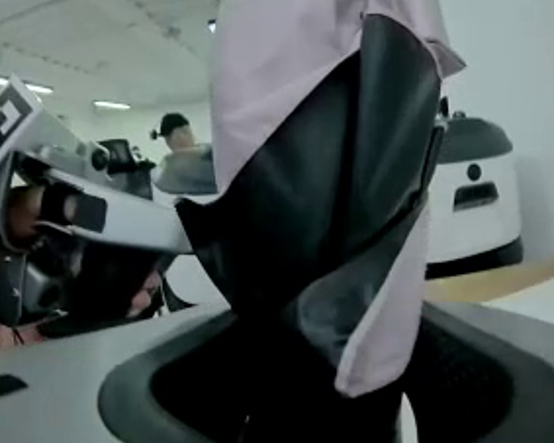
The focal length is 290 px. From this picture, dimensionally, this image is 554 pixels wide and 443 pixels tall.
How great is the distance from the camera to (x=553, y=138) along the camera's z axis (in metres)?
0.738

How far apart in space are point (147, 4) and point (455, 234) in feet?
11.589

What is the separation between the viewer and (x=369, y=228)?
0.265 ft

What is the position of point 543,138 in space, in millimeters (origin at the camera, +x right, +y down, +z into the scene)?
(961, -253, 784)

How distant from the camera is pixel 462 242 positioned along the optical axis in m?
0.822

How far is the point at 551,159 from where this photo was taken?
2.531ft

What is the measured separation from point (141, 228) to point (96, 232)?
0.090 feet

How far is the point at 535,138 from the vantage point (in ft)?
2.705

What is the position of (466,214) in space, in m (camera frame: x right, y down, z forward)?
(0.578, 0.002, 0.805)

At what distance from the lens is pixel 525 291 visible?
1.468 ft

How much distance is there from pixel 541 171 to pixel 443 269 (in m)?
0.562

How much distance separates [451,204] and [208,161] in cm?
71.7

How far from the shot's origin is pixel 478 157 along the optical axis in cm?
76.5

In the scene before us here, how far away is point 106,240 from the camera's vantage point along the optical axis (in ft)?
0.569
